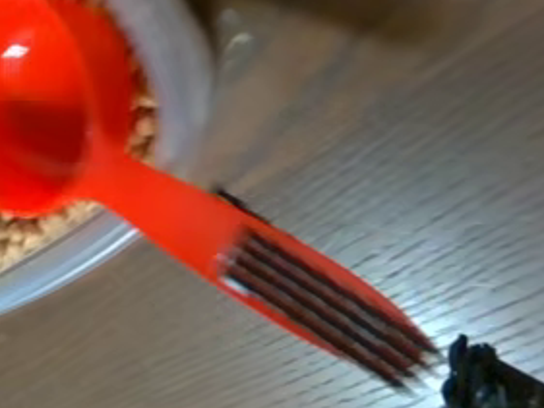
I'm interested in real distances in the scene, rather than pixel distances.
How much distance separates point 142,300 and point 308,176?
0.305ft

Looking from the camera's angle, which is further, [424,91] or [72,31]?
[424,91]

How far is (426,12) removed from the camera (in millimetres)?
199

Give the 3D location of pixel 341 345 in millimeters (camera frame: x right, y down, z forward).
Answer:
(15, 32, 147)

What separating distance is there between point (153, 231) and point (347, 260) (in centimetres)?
9.8

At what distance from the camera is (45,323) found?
28.5 centimetres

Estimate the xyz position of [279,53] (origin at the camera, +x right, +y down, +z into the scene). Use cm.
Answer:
(0.2, -5.0, 21.4)

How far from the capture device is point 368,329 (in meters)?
0.145

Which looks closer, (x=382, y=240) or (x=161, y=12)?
(x=161, y=12)

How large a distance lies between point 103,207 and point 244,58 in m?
0.078

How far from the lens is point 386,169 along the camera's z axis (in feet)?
0.721

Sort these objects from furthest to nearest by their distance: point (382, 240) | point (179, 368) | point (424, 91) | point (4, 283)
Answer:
point (179, 368)
point (382, 240)
point (424, 91)
point (4, 283)

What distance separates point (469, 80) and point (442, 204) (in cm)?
4.1

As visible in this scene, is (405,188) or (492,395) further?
(405,188)

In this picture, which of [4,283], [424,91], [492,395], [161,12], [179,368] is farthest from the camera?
[179,368]

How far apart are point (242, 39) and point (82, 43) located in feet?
0.231

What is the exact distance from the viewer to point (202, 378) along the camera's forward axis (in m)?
0.273

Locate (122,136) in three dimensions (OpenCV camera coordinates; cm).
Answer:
(-3.9, -1.7, 15.8)

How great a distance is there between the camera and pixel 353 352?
14.6cm

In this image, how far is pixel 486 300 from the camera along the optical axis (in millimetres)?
228

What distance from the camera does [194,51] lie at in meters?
0.153

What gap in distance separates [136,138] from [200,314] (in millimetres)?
117

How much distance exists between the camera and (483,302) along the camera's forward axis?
22.9 cm
